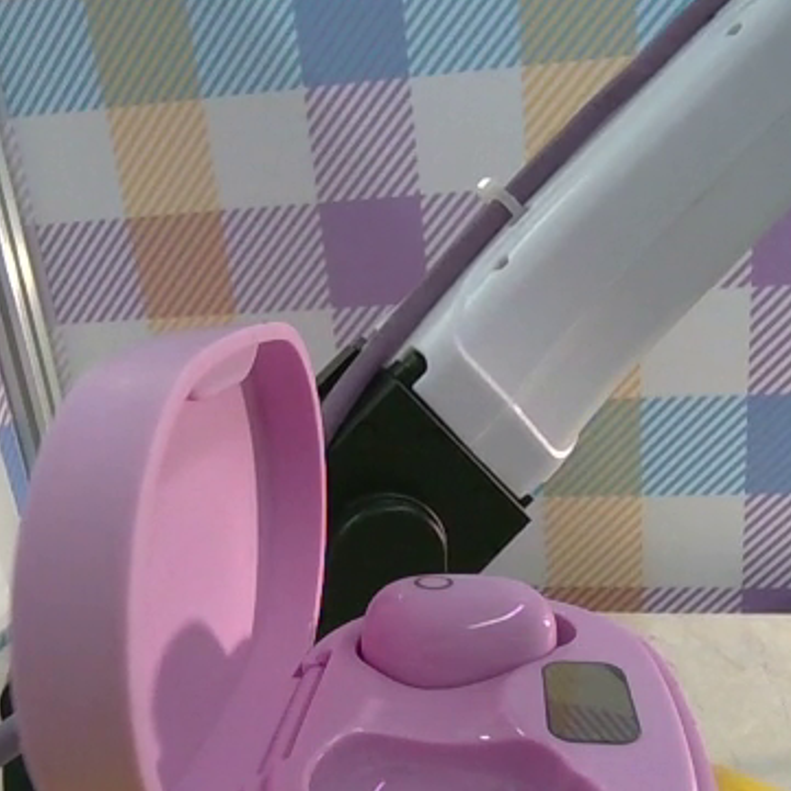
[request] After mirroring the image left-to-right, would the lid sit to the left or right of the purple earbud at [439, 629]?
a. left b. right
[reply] b
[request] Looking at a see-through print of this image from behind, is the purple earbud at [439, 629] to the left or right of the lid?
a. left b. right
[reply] a
